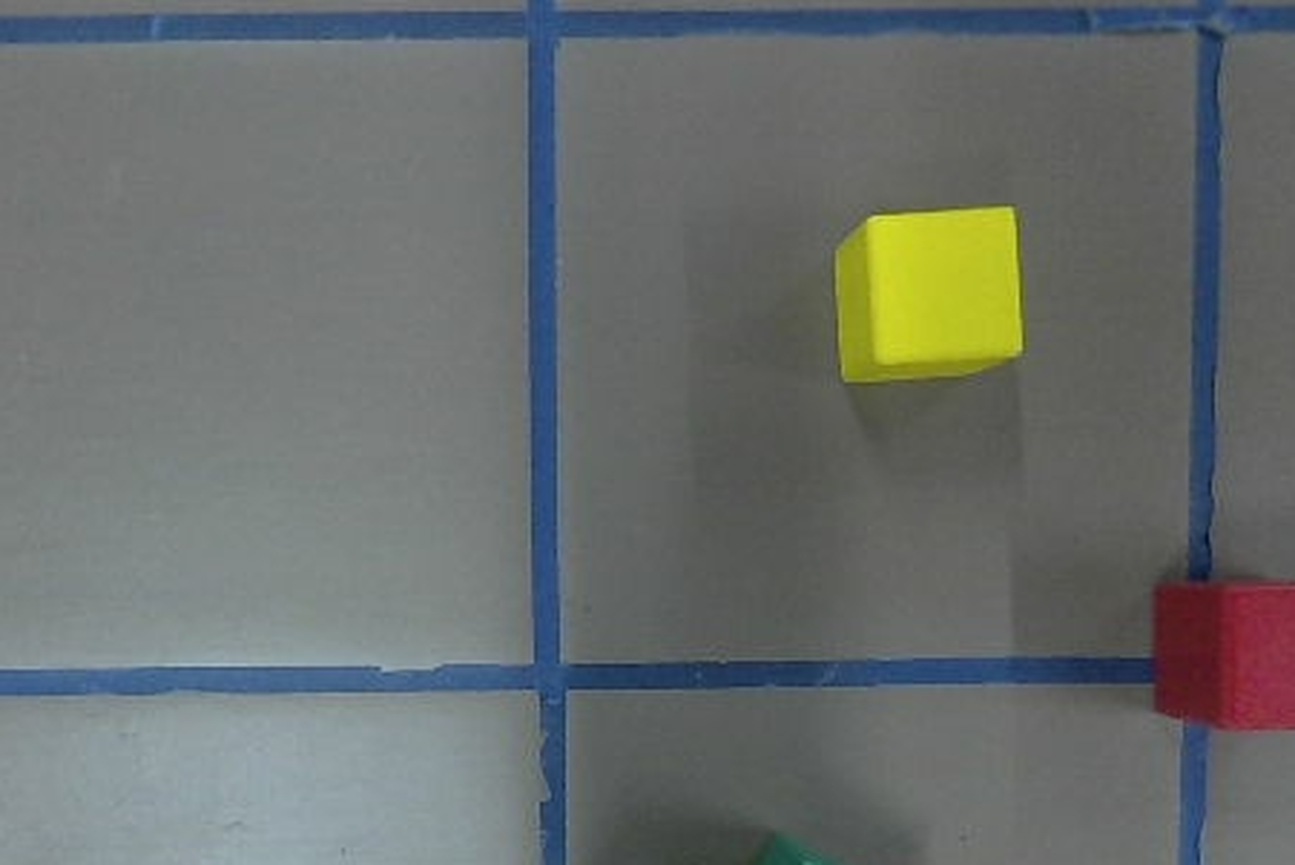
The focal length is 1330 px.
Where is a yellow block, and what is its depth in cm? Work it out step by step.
Location: (931, 280)
Opposite edges: (839, 300), (1017, 289)
Span in the image = sqrt((1017 - 839)^2 + (300 - 289)^2) = 178 px
Physical span: about 5.8 cm
Depth = focal length * physical span / span in the image = 1330 * 5.8 / 178 = 43.3 cm
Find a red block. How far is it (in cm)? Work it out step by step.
Location: (1256, 653)
Opposite edges: (1260, 581), (1260, 728)
Span in the image = 728 - 581 = 147 px
Physical span: about 4.9 cm
Depth = focal length * physical span / span in the image = 1330 * 4.9 / 147 = 44.3 cm
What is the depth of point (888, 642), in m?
0.489
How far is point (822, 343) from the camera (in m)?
0.484
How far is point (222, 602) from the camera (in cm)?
48.7
